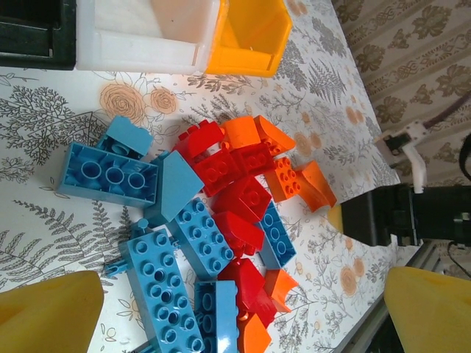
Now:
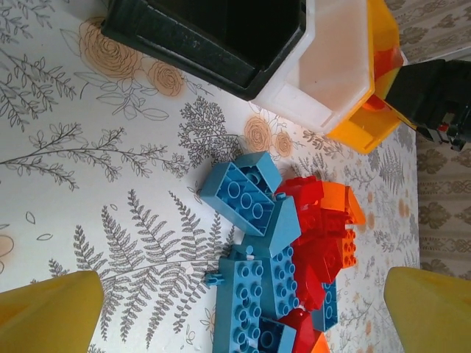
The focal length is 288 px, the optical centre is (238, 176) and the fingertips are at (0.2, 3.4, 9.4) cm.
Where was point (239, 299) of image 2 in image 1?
[147, 276]
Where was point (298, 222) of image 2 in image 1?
[195, 174]
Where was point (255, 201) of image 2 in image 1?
[129, 172]
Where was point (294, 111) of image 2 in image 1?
[144, 60]
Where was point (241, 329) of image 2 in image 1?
[164, 304]
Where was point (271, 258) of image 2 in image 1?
[176, 221]
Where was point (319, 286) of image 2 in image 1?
[254, 227]
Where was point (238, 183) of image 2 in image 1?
[96, 161]
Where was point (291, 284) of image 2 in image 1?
[215, 238]
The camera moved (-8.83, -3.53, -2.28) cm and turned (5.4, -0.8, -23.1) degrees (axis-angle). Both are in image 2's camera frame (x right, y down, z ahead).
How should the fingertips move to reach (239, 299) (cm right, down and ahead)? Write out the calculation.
In image 1: (147, 276)
Lens distortion: small
Without the rotation = (147, 276) rotated by (-5.4, 0.8, 23.1) degrees = (110, 261)
Disparity in x = 110 - 239 = -129 px
Pixels from centre = 110 - 238 = -128 px
Depth = (focal length * move right - pixels from centre * move ahead) / disparity = (288 * (-8.83) - (-128) * (-2.28)) / (-129) = (-2543.04 - 291.84) / (-129) = -2834.88 / (-129) = 22.0 cm
Right of the camera = (x - centre x) * depth / focal length = (239 - 238) * 22.0 / 288 = 0.1 cm
Down from the camera = (y - centre y) * depth / focal length = (299 - 176) * 22.0 / 288 = 9.4 cm
Offset = (right, down, depth) - fingertips = (0.1, 9.4, 22.0) - (0.2, 3.4, 9.4) = (-0.1, 6.0, 12.6) cm
Between the fingers? no
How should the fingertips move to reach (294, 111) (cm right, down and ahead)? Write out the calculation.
In image 1: (144, 60)
Lens distortion: small
Without the rotation = (144, 60) rotated by (-5.4, 0.8, 23.1) degrees = (197, 65)
Disparity in x = 197 - 294 = -97 px
Pixels from centre = 197 - 238 = -41 px
Depth = (focal length * move right - pixels from centre * move ahead) / disparity = (288 * (-8.83) - (-41) * (-2.28)) / (-97) = (-2543.04 - 93.48) / (-97) = -2636.52 / (-97) = 27.2 cm
Right of the camera ≈ 5.4 cm
Down from the camera ≈ -6.2 cm
Offset = (right, down, depth) - fingertips = (5.4, -6.2, 27.2) - (0.2, 3.4, 9.4) = (5.2, -9.6, 17.8) cm
Between the fingers? no
